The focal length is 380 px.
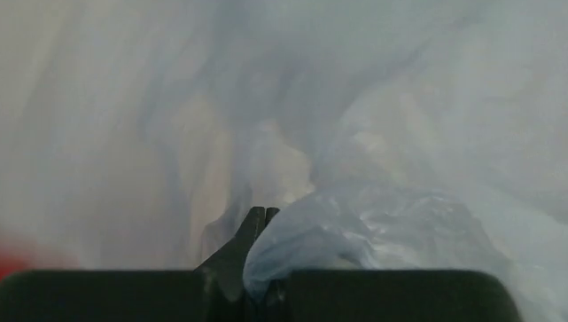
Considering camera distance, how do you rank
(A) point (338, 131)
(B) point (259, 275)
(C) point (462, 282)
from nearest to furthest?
(C) point (462, 282) < (B) point (259, 275) < (A) point (338, 131)

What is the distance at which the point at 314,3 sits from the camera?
8.34 inches

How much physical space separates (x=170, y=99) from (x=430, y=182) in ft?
0.481

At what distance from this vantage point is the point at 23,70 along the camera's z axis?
335mm

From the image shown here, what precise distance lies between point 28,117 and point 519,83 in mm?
363

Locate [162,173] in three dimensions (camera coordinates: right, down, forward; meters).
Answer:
(-0.067, 0.007, 0.207)

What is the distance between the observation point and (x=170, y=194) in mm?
204

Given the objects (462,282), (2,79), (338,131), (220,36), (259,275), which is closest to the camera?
(462,282)

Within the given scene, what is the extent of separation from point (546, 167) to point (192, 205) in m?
0.182

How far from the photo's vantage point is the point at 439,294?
3.3 cm

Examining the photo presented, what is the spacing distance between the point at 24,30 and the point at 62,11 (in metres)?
0.039

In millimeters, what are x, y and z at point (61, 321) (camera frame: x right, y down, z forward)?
(-18, 13, 30)

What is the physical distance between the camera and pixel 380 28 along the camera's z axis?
211 millimetres

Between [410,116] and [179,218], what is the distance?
0.133 m

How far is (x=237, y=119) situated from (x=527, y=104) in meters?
0.156

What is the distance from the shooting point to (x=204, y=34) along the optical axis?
0.716 feet

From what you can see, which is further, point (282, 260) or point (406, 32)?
point (406, 32)

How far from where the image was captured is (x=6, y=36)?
0.335 meters

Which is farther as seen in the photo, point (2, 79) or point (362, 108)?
point (2, 79)

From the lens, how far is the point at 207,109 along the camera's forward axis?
0.210 m

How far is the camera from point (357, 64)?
0.207 m

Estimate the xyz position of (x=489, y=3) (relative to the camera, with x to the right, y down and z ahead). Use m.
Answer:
(0.116, -0.089, 0.217)

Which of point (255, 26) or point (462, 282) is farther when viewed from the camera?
point (255, 26)
